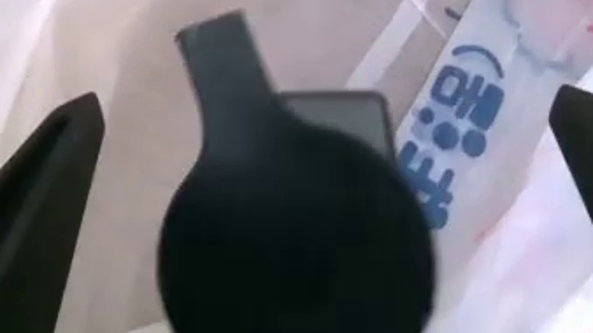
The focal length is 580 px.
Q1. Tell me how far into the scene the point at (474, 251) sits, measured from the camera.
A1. Looks like 17.0 cm.

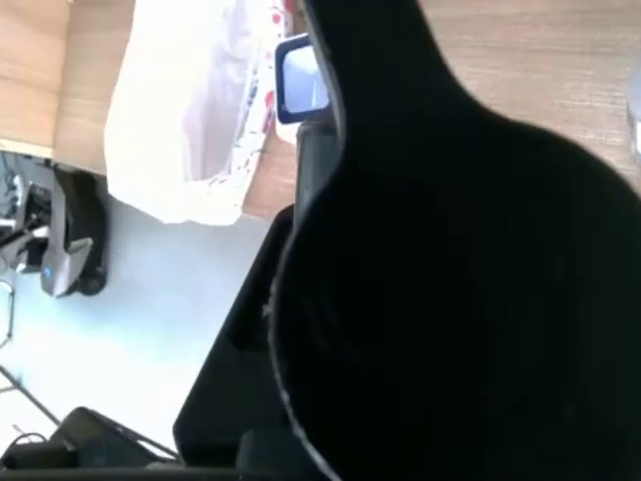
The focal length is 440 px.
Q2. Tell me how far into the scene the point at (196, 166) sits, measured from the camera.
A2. Looks like 65.9 cm.

